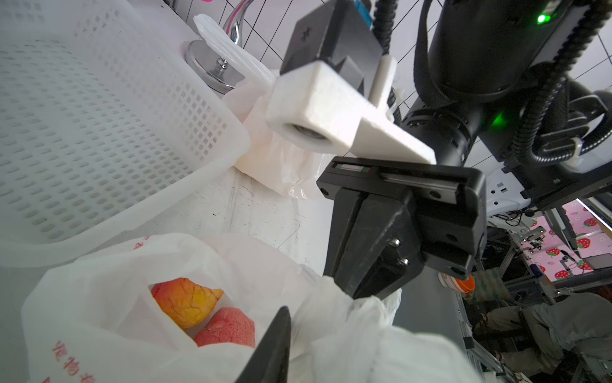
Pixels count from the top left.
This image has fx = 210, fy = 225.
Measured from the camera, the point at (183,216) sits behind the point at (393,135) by 8.5 in.
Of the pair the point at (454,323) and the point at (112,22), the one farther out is the point at (454,323).
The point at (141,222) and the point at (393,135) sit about 8.5 in from each other.
